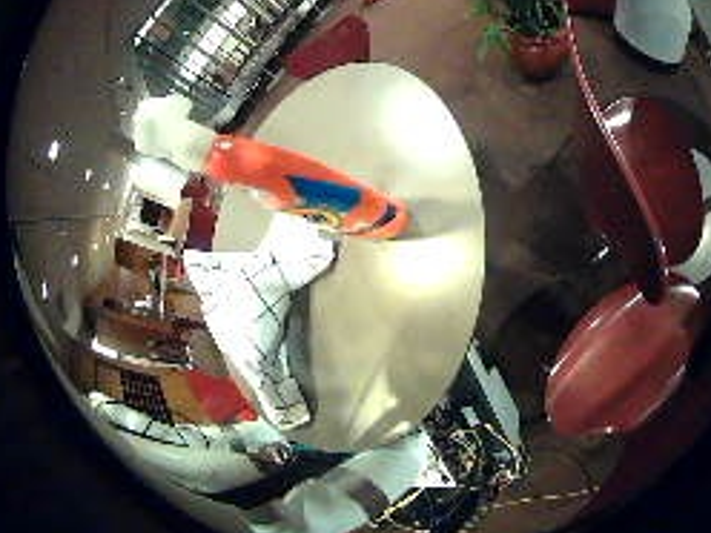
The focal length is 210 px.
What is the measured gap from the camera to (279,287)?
377 mm

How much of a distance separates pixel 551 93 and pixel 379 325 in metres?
1.353

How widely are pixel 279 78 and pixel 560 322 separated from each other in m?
4.495

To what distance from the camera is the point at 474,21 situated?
0.756m

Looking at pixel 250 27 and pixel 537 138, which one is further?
pixel 250 27

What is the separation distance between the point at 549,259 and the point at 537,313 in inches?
9.31

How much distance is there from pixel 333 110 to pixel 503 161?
0.887 metres

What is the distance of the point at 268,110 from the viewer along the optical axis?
2.564 metres

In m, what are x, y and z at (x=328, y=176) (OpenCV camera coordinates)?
(-0.024, -0.070, 0.163)

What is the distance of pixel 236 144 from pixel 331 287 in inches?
10.09

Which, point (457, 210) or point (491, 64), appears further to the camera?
point (491, 64)

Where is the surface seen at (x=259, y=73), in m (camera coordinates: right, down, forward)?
(-2.349, -3.750, 3.223)

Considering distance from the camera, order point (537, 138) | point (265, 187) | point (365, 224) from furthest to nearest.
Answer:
point (537, 138), point (365, 224), point (265, 187)

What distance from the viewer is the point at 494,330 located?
857 millimetres

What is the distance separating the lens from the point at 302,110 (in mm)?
492

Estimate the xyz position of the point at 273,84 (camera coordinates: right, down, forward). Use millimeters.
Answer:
(-1629, -2916, 2786)

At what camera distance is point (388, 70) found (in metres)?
0.293

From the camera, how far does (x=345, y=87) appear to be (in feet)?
1.236

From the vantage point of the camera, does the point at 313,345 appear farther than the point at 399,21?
No

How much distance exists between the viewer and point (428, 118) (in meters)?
0.240

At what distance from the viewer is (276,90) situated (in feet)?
8.516

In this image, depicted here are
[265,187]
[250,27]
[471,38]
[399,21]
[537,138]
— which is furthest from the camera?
[250,27]

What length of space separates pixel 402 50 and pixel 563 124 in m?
1.613
